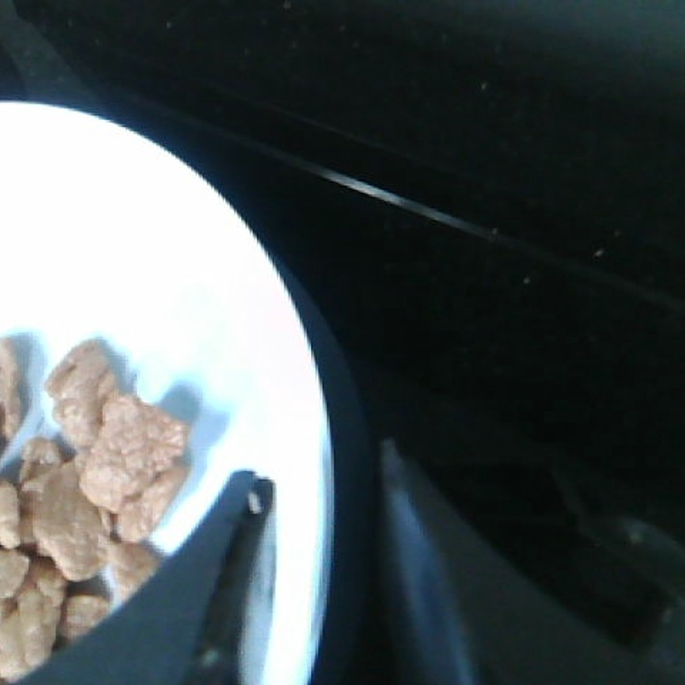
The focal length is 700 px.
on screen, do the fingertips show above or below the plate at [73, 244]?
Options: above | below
below
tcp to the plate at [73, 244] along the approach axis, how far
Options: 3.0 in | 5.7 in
3.0 in
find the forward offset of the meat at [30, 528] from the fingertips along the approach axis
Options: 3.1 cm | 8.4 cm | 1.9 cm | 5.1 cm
3.1 cm
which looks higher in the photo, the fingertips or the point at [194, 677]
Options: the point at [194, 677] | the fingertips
the fingertips
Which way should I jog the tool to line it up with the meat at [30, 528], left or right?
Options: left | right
left
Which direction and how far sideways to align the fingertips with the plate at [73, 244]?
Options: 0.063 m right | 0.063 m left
0.063 m left
